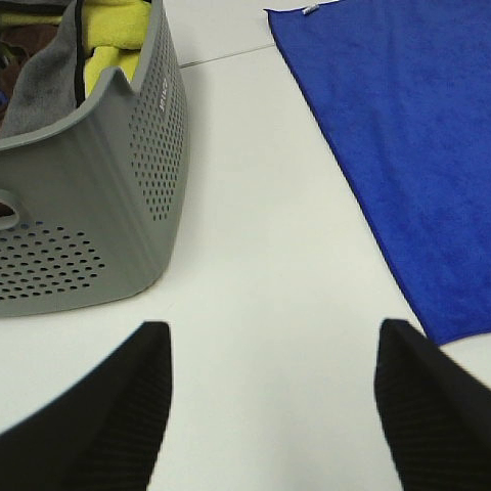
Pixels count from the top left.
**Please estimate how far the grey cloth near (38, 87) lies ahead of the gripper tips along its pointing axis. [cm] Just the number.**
39.4

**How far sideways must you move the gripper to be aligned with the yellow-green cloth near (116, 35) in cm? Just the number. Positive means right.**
-14.3

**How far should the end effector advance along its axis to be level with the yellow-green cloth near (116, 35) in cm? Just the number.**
41.7

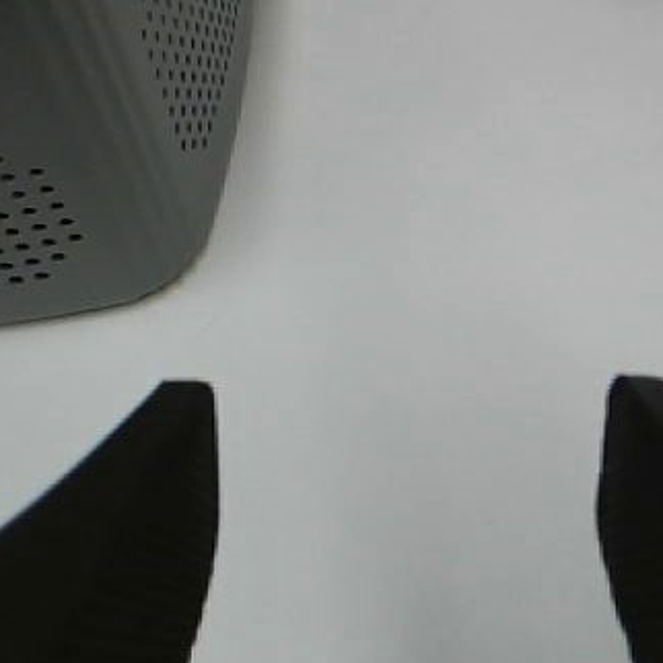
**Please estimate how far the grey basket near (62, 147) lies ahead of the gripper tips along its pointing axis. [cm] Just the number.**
24.8

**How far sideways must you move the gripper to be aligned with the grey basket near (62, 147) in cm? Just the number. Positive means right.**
-12.0

